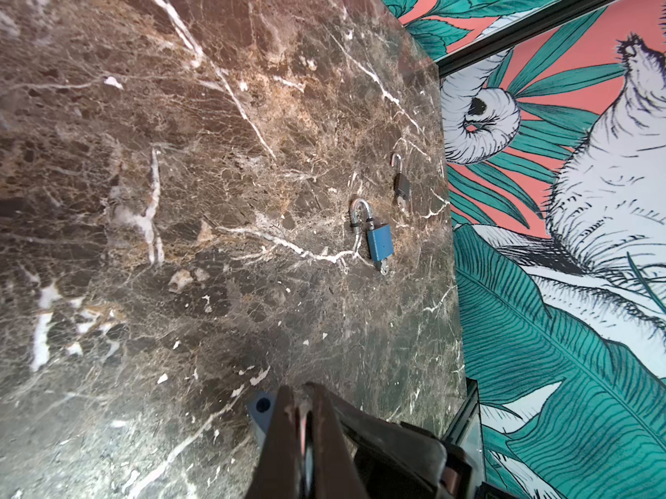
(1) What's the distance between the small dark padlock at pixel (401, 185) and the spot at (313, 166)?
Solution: 7.7 inches
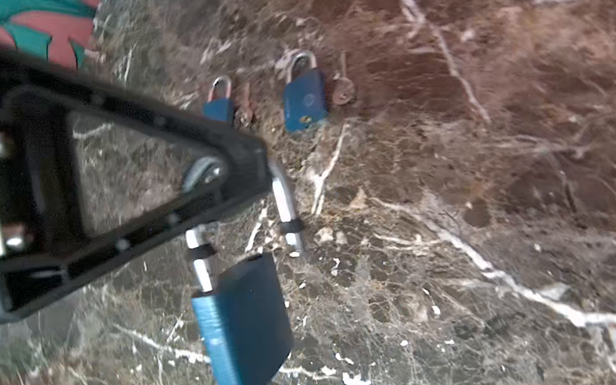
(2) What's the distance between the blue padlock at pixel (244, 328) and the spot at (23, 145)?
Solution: 3.1 inches
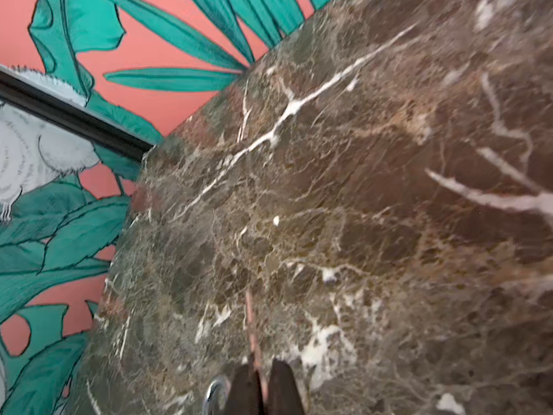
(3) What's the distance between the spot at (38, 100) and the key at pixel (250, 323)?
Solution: 19.0 inches
